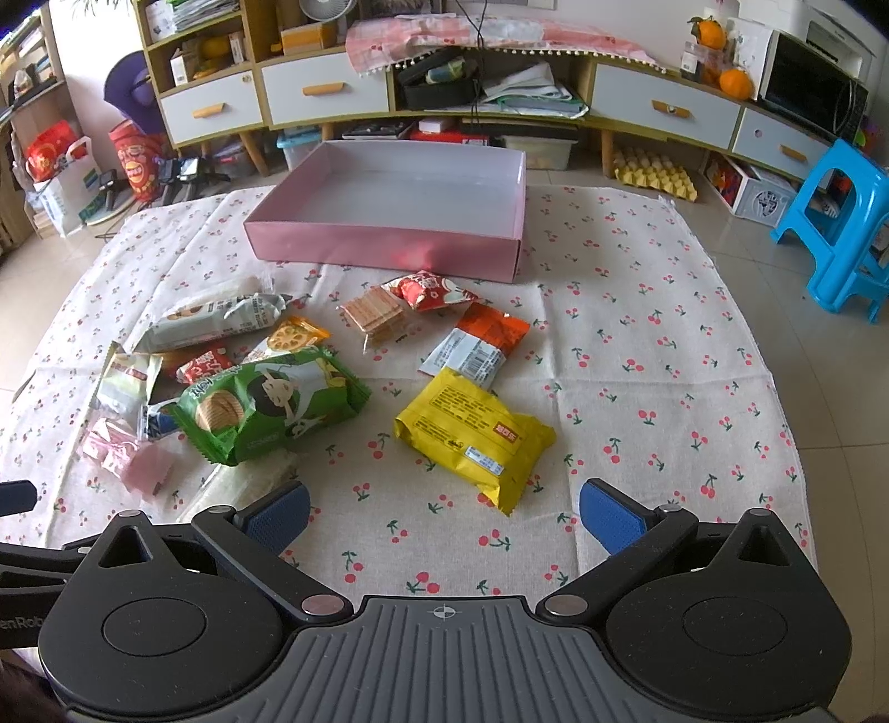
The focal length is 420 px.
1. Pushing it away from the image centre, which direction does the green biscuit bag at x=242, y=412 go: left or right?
left
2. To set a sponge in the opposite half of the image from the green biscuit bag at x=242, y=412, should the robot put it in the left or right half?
right
